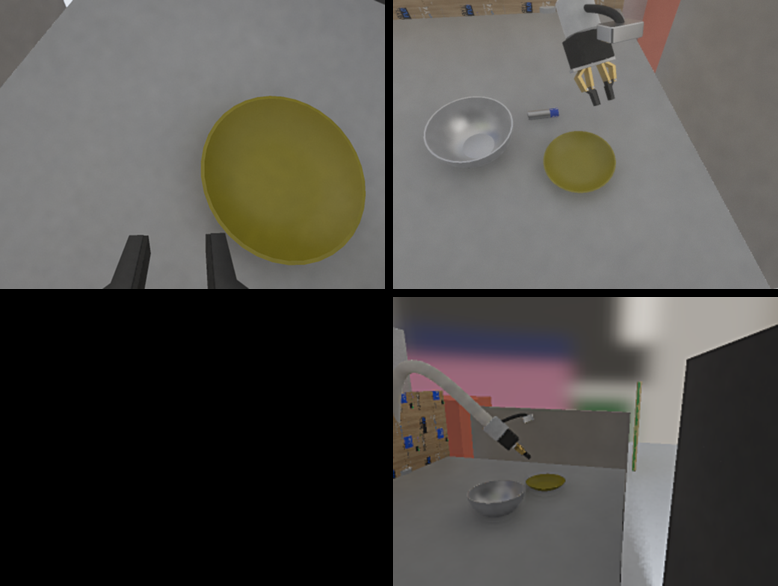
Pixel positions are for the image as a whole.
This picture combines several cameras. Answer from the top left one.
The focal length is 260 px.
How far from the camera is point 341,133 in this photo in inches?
9.37

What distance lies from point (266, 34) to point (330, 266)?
0.25 meters

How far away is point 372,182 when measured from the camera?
0.25 metres

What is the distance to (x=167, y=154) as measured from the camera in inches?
9.51

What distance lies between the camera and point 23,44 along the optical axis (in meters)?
0.56

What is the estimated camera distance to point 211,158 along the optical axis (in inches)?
8.89

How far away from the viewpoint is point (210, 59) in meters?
0.28

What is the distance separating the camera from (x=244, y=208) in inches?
8.95

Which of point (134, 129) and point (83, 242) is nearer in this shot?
point (83, 242)

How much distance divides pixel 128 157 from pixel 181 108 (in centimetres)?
7.1

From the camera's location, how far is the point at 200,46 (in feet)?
0.94

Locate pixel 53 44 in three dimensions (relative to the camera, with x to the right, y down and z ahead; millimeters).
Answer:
(-142, -102, 268)

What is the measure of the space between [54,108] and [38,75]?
40mm

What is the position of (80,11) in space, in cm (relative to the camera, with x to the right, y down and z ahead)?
(-12.1, -14.4, 28.5)

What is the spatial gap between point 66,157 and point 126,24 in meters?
0.16

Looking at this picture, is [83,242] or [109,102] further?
[109,102]
